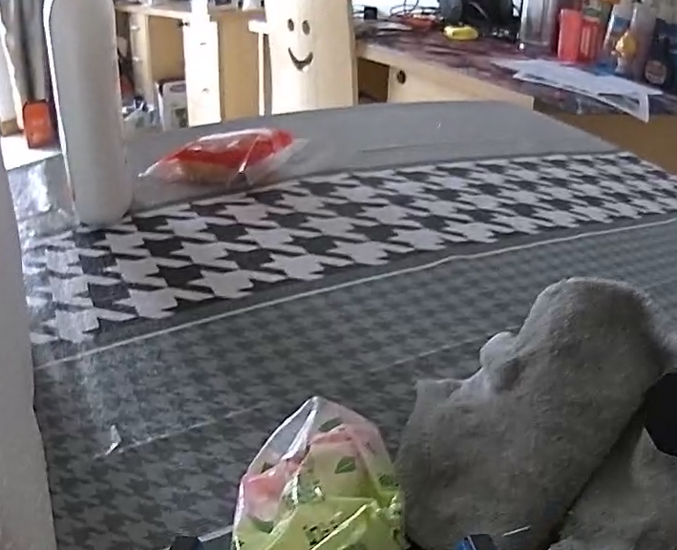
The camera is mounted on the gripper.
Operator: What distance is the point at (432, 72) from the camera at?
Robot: ~88.7 centimeters
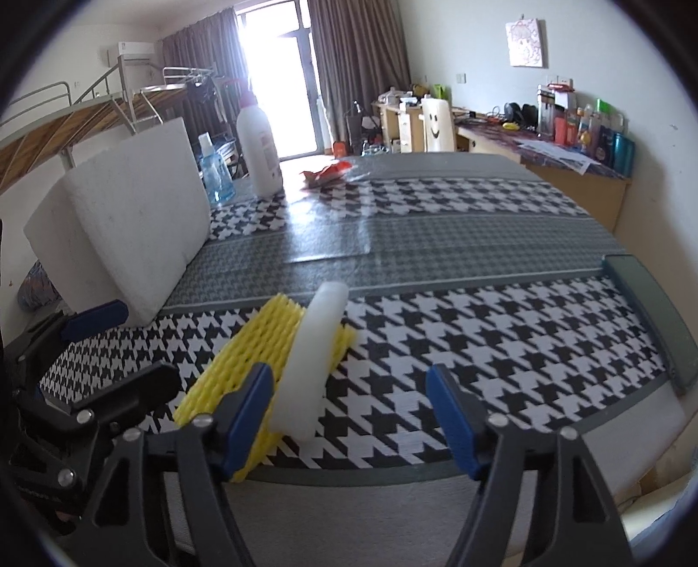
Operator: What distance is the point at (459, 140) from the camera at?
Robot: ~83.8 centimeters
